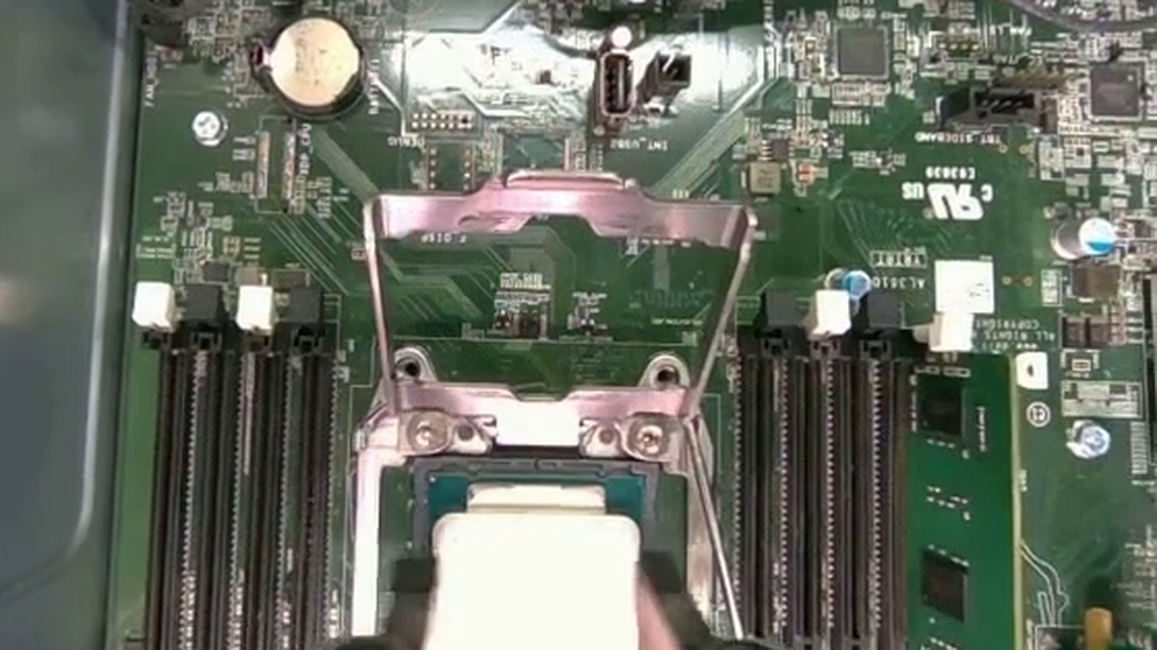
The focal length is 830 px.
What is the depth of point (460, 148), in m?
0.183
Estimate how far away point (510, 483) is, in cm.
17.1
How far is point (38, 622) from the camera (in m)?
0.153
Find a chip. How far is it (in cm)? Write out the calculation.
Location: (942, 578)
Endpoints: (941, 612), (945, 558)
Span in the image = sqrt((945 - 941)^2 + (612 - 558)^2) = 54 px
True span: about 1.0 cm
Distance from the camera = focal length * true span / span in the image = 830 * 1.0 / 54 = 15.4 cm
